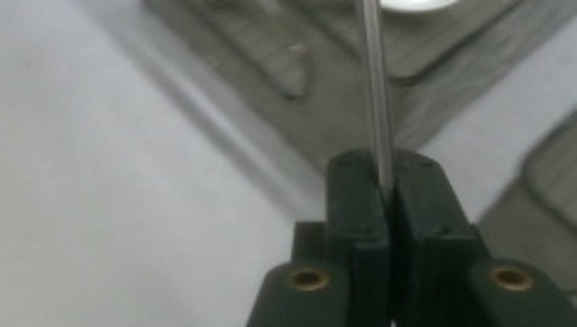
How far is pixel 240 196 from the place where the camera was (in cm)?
21.6

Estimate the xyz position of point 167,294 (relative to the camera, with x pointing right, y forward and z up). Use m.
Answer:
(-0.042, 0.193, -0.046)

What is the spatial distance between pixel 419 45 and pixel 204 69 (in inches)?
4.29

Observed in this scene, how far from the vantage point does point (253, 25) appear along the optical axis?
26.3cm

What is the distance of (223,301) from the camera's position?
0.634 feet

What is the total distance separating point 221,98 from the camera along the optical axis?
0.785 feet

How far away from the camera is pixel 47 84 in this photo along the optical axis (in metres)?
0.235

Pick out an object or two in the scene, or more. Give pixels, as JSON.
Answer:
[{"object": "thin metal rod", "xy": [367, 10]}]

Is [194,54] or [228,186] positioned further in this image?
[194,54]

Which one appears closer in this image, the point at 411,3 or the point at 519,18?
the point at 519,18

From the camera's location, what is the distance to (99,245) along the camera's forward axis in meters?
0.200

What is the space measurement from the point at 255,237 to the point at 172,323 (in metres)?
0.043

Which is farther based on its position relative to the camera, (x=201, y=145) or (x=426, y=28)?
(x=426, y=28)

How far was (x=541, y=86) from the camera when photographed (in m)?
0.265

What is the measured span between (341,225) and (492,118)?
0.198 meters

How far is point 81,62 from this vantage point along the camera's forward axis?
0.797ft

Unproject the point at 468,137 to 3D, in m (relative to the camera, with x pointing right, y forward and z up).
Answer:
(0.084, 0.243, 0.012)

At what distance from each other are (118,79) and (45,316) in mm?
104
